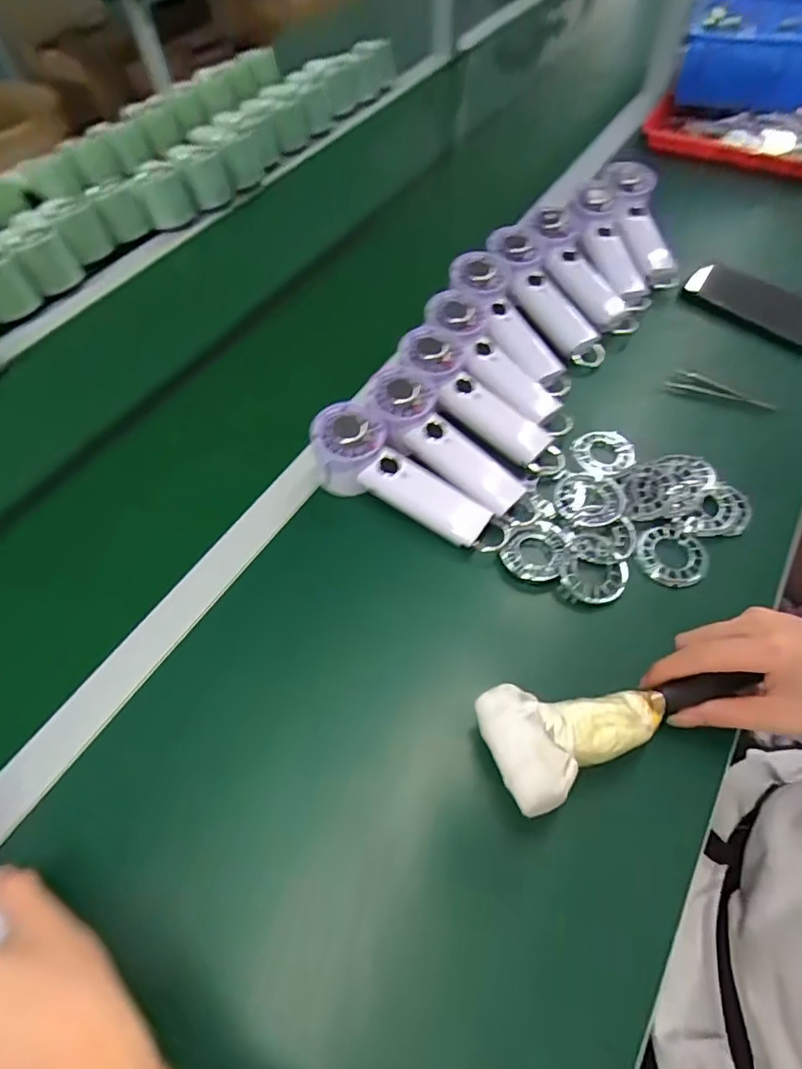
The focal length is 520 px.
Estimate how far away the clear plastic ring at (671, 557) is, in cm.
45.3
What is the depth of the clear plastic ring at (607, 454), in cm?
51.6
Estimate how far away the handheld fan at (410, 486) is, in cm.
47.9
